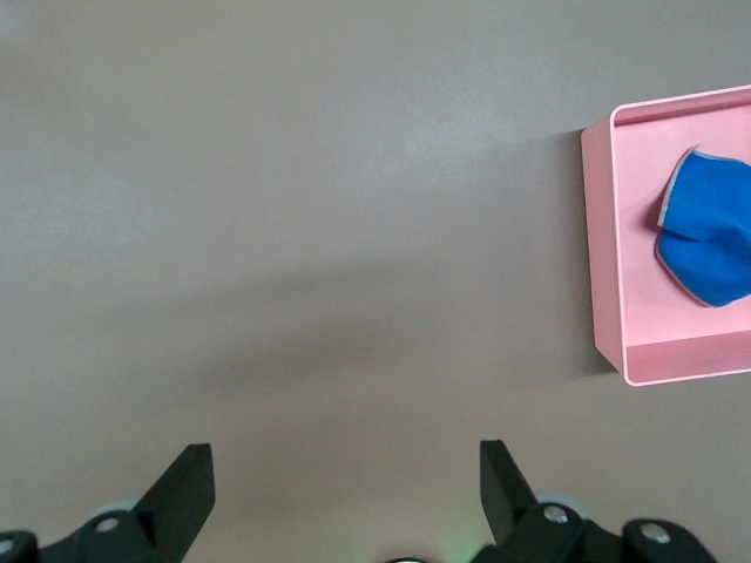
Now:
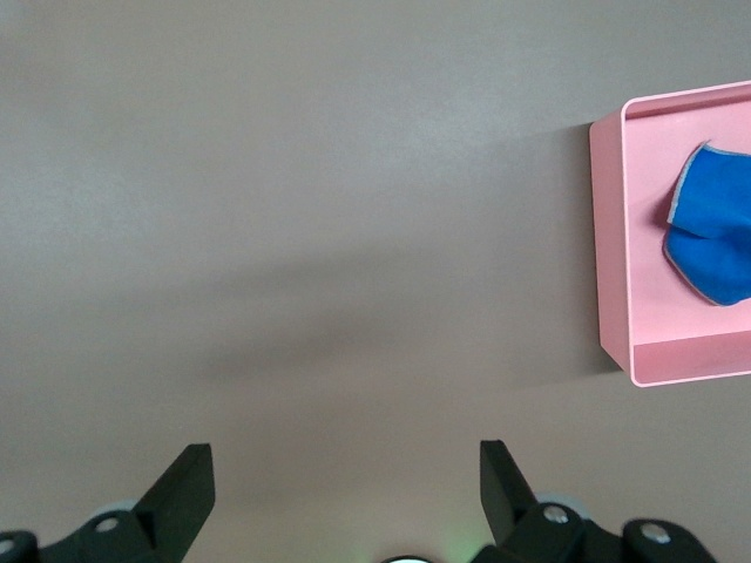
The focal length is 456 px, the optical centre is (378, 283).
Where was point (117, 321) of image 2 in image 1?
[121, 325]
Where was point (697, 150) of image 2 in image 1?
[686, 155]
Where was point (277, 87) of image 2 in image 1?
[278, 96]
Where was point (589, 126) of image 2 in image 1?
[580, 132]
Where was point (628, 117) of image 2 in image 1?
[617, 124]
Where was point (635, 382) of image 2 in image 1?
[629, 382]
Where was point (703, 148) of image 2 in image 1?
[691, 153]
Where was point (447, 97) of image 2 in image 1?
[443, 105]
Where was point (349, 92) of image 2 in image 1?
[347, 100]
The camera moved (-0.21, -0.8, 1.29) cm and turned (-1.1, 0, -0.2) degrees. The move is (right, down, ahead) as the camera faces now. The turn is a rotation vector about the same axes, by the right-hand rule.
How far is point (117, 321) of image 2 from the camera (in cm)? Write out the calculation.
Same point in image 1: (121, 325)
Lens distortion: small
Without the rotation = (121, 325) rotated by (1.1, 0, 0.2) degrees = (121, 315)
Disparity in y = 315 - 321 = -6 px, too small to triangulate
Depth by eye ≈ 63.5 cm
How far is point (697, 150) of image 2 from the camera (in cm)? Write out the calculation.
Same point in image 1: (686, 155)
Lens distortion: small
Without the rotation = (686, 155) rotated by (1.1, 0, 0.2) degrees = (688, 147)
Disparity in x = 688 - 697 = -9 px, too small to triangulate
Depth by eye ≈ 56.2 cm
